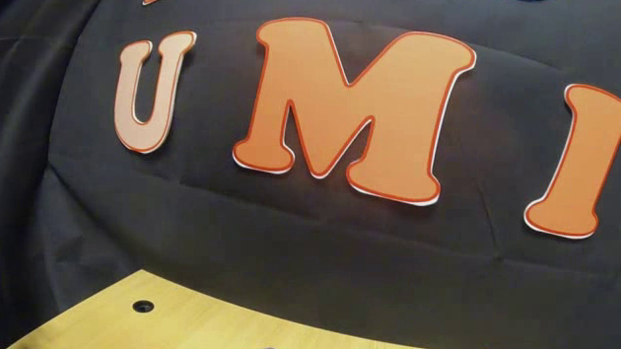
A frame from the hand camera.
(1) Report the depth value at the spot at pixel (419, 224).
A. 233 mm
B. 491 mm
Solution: B.
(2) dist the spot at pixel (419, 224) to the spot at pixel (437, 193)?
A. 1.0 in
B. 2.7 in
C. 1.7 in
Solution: B.
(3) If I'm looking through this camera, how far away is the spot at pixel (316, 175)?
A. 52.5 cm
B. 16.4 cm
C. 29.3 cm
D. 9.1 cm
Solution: A.
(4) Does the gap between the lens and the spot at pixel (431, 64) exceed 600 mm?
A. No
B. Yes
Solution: A.
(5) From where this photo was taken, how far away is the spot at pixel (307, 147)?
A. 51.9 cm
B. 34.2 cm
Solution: A.
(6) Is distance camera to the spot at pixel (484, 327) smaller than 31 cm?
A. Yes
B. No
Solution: B.
